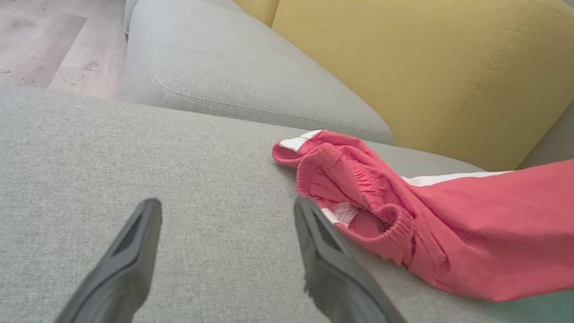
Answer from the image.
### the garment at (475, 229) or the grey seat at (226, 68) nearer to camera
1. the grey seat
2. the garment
2

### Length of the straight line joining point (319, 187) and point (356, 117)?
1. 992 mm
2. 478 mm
2

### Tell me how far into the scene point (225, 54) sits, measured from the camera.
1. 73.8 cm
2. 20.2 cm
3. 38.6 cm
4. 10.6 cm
1

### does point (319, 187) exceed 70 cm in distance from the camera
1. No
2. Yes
1

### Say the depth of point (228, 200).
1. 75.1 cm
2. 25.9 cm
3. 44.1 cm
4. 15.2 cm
2

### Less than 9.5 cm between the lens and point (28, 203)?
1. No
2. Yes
1

